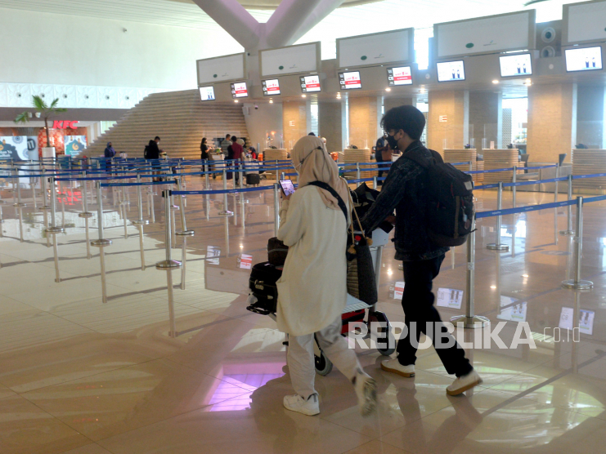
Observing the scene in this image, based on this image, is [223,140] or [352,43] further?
[223,140]

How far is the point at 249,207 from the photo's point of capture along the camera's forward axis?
13.5 meters

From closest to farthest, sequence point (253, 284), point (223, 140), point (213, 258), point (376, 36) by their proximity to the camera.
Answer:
point (253, 284) → point (213, 258) → point (376, 36) → point (223, 140)

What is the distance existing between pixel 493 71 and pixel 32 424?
1511 cm

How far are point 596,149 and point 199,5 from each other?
50.7 ft

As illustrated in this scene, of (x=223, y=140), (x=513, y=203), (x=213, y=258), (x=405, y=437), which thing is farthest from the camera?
(x=223, y=140)

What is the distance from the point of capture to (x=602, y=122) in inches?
666

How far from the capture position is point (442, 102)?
63.1 feet

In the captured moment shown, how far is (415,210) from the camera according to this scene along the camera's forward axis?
3297 millimetres

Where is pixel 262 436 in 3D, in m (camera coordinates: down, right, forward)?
(1.05, -0.21, 2.98)

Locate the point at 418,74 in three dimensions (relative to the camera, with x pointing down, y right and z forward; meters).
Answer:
(-4.49, 3.39, 17.44)

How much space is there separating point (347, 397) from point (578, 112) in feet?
57.6

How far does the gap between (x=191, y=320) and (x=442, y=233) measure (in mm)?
2505

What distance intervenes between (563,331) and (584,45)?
1200 centimetres

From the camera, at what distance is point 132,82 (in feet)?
124

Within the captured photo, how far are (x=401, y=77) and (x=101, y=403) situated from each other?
633 inches

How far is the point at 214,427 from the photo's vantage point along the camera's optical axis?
3.08 meters

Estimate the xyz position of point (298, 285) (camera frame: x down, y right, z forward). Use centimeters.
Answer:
(30, -2, 302)

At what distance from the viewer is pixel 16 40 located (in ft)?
111

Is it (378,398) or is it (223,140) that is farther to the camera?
(223,140)

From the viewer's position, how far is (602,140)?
55.4 ft

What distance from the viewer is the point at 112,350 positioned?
4237mm

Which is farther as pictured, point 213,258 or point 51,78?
point 51,78
